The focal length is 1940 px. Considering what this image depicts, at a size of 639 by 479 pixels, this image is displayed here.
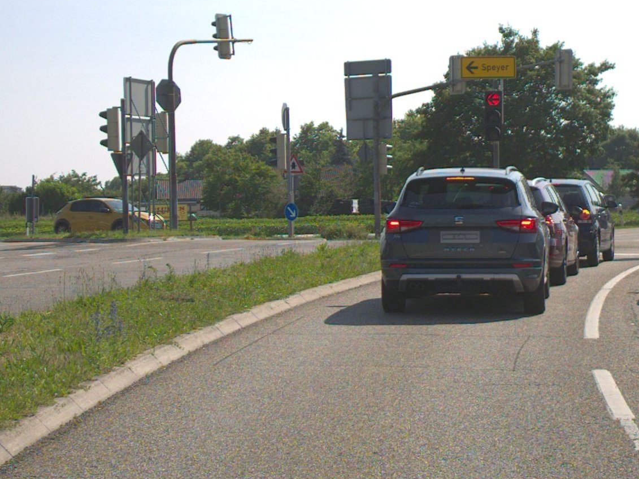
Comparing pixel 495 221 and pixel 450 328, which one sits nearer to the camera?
pixel 450 328

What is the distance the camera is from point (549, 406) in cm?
1266

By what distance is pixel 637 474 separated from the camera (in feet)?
32.0

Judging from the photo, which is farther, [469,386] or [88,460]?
[469,386]

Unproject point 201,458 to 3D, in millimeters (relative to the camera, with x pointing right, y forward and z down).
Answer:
(-618, 10166, 1142)

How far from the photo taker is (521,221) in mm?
20495

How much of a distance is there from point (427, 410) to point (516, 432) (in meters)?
0.98

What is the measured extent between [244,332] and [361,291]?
647 centimetres

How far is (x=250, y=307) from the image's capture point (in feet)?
65.2

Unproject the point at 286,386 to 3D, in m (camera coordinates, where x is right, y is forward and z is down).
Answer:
(-0.23, 13.72, 1.03)

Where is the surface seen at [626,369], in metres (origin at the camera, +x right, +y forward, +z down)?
(2.37, 14.99, 1.00)

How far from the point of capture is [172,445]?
10739 millimetres

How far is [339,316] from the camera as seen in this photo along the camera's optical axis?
2033cm

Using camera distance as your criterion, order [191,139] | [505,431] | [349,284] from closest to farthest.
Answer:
[505,431]
[349,284]
[191,139]

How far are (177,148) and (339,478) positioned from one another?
45.3 m

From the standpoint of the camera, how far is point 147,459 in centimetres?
1015

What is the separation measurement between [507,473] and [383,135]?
197 ft

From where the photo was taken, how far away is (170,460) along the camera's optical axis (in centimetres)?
1023

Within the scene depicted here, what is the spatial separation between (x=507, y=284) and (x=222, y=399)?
8.01 meters

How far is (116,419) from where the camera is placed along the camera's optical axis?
38.7 ft

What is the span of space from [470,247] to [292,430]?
9462 millimetres

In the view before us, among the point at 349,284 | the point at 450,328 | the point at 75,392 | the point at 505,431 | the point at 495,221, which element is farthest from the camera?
the point at 349,284

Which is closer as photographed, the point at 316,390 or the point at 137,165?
the point at 316,390
